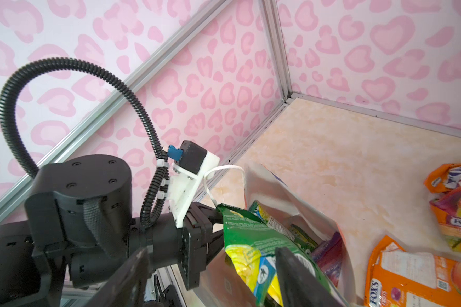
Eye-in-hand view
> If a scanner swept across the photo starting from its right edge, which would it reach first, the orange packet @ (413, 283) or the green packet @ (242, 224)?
The orange packet
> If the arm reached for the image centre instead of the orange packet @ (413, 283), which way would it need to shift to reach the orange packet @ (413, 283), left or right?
Right
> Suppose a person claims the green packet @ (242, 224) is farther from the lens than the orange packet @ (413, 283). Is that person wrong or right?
Wrong
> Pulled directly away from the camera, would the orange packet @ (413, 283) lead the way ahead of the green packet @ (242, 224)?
Yes
